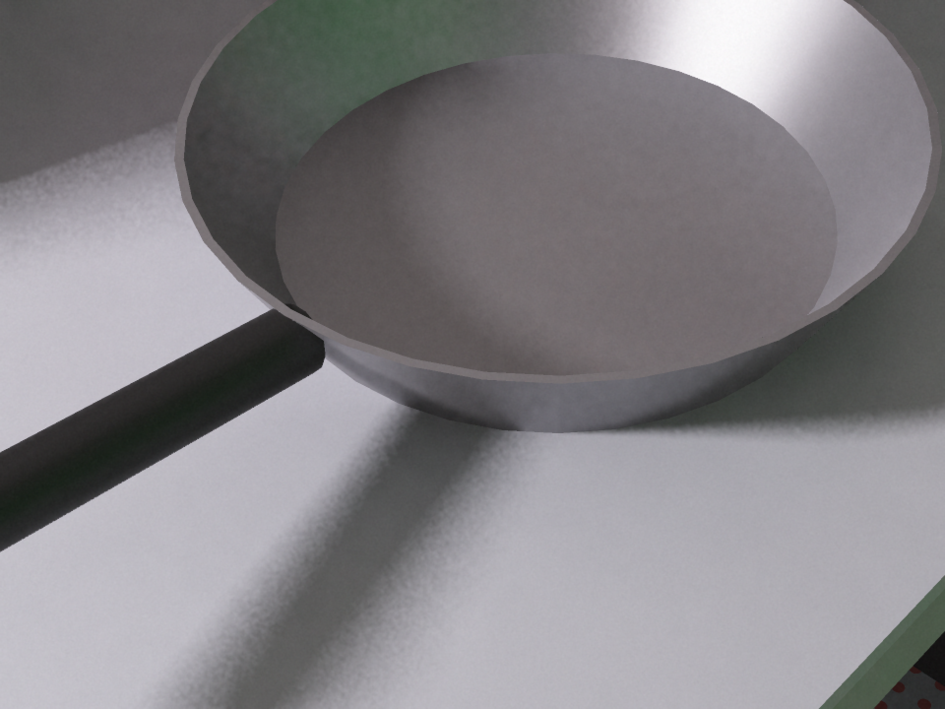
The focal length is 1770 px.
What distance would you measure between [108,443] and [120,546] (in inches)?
2.22

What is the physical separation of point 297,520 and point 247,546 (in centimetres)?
1.6

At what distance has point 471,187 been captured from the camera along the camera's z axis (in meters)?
0.60

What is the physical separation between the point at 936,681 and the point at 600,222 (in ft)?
2.88

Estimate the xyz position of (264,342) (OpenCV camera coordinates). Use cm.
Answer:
(-5.7, -0.3, 48.7)

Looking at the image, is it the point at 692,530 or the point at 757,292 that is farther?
the point at 757,292

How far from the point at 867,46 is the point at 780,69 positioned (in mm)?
38

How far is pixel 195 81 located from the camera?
0.58 meters

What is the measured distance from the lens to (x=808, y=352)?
54.3cm

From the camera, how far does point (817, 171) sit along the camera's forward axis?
1.967ft

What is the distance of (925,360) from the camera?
53.9cm

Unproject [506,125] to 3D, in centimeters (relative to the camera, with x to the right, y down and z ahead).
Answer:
(1.2, -8.1, 62.4)

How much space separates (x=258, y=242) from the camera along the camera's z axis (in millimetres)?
568

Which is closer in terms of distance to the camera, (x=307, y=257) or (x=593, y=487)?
(x=593, y=487)

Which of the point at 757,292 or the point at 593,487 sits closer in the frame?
the point at 593,487

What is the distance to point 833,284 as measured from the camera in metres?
0.55

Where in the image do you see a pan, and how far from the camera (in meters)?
(518, 214), 0.589 meters

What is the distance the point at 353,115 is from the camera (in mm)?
631
